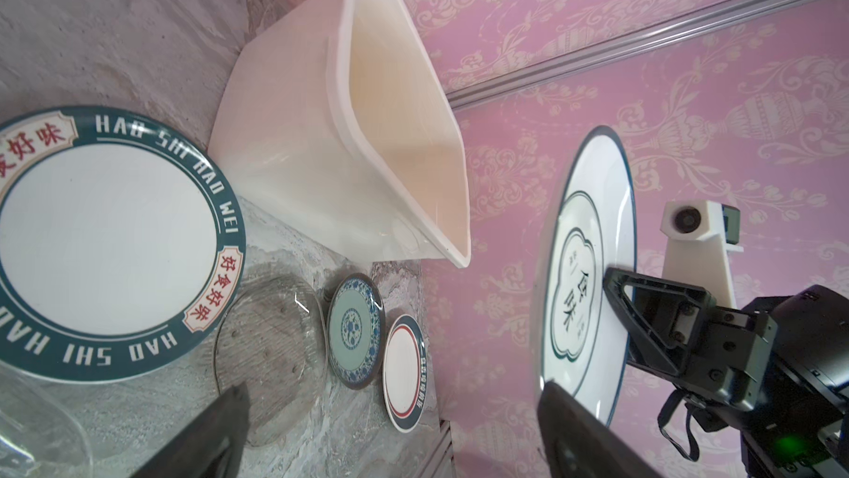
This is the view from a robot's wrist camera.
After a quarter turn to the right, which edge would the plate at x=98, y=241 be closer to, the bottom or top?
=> Top.
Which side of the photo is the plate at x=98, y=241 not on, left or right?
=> Right.
